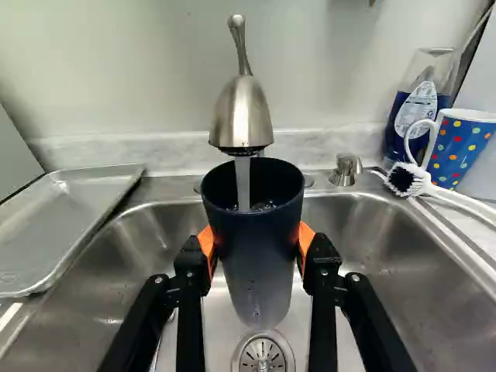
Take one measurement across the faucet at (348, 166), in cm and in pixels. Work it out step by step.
True size ≈ 6.4 cm
Edges: (342, 185), (352, 155)
Size in pixels = √((352 - 342)² + (185 - 155)²) = 32 px
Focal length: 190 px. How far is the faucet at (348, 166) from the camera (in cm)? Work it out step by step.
Distance = focal length × true size / size in pixels = 190 × 6.4 / 32 = 38.0 cm
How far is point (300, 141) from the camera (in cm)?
44.2
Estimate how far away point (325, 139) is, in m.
0.442
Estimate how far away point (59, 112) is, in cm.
39.6
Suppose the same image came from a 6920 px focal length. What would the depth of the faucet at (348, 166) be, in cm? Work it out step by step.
Distance = focal length × true size / size in pixels = 6920 × 6.4 / 32 = 1384.0 cm
